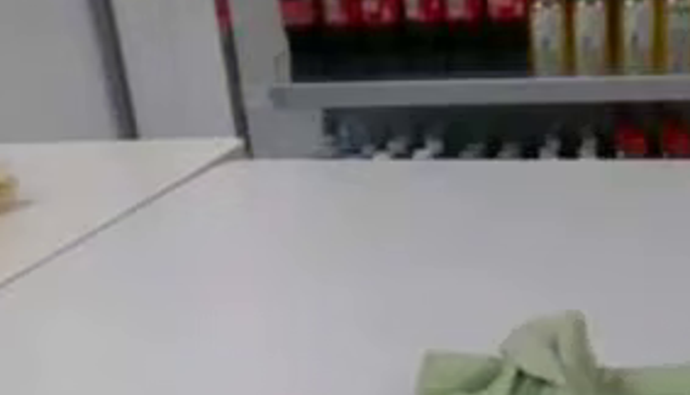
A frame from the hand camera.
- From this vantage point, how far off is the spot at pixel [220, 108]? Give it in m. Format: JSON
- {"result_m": 2.403}
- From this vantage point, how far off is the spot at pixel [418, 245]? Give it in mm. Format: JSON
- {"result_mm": 444}
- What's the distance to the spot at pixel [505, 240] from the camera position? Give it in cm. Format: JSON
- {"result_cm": 43.8}
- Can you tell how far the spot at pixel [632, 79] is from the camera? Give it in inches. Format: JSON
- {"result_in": 50.7}
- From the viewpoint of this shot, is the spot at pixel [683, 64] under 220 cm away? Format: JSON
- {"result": true}
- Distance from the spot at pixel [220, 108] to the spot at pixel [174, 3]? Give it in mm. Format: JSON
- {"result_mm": 292}
